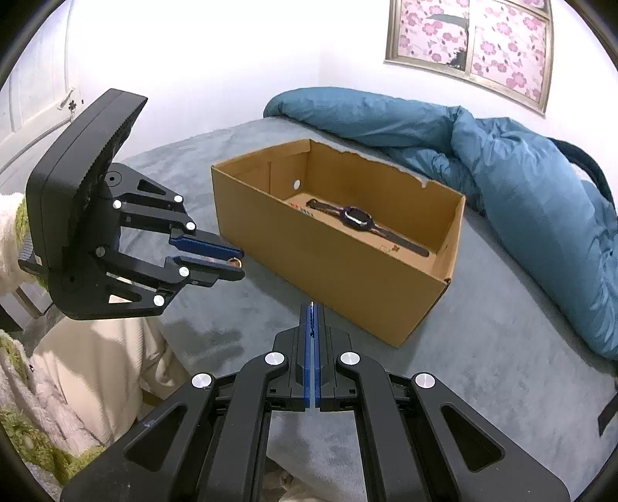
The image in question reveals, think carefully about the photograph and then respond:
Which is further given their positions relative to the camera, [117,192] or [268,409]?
[117,192]

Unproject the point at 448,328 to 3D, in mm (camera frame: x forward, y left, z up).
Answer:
(259, -169, -94)

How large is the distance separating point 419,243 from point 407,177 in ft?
0.373

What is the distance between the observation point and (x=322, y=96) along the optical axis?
79.4 centimetres

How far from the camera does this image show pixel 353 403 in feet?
0.219

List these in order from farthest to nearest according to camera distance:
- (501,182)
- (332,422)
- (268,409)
1. (501,182)
2. (332,422)
3. (268,409)

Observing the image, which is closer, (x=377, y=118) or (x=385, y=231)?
(x=385, y=231)

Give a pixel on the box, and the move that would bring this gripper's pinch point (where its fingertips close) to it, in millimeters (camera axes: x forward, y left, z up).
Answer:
[347, 270], offset (83, -28, 22)

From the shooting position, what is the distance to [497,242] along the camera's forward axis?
42.1cm

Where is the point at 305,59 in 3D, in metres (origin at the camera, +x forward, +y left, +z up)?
(1.590, 0.094, 1.740)

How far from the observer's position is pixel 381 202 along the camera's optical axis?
1.275 feet

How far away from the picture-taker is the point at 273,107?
95.8 cm

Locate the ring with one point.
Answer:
(235, 262)

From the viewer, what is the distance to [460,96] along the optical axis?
1.241 metres

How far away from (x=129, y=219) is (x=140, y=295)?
0.062 metres

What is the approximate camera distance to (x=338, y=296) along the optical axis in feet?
0.797

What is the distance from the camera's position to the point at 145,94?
89.6 cm

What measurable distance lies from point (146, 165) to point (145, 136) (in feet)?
3.153

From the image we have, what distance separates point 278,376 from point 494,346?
31.3 cm
